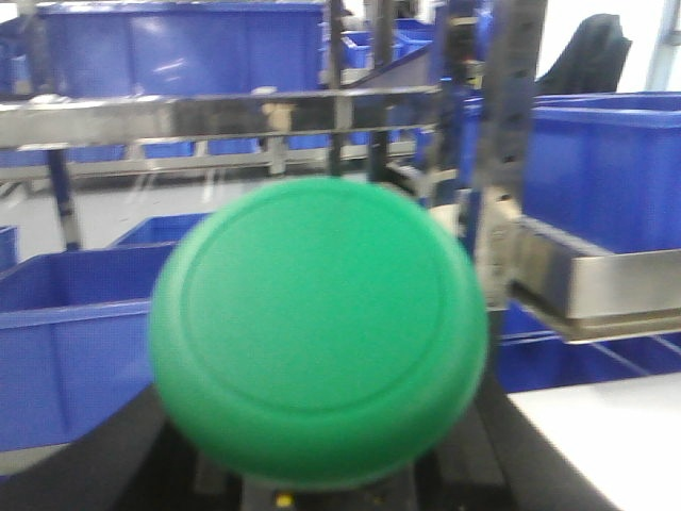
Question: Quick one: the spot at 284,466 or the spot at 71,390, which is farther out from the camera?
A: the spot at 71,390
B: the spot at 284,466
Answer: A

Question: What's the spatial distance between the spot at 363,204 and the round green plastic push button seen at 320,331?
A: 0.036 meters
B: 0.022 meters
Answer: B

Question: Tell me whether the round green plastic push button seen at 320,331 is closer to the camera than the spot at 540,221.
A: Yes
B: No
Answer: A

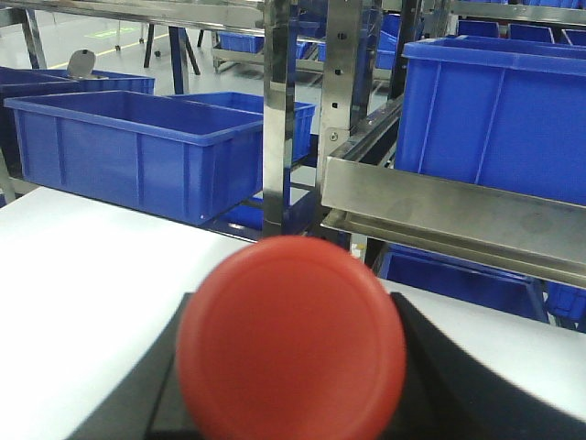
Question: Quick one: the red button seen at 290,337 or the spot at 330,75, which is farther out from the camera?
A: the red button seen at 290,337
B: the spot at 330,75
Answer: B

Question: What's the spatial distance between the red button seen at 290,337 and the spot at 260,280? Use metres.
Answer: 0.012 meters.

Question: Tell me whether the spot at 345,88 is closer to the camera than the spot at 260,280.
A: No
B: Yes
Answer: A

